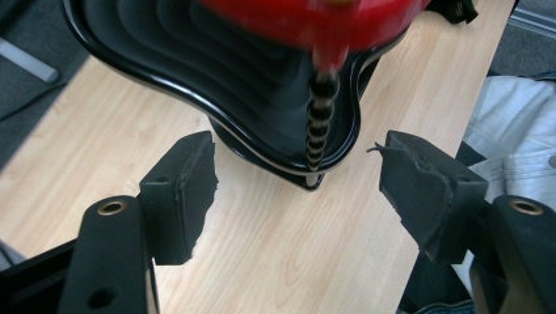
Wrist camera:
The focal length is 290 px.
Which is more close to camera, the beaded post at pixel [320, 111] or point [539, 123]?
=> beaded post at pixel [320, 111]
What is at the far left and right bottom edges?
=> black gripper fingers
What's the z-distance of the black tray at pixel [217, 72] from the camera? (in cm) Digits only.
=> 25.7
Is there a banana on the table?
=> No, there is no banana in view.
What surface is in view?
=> a light wooden tabletop
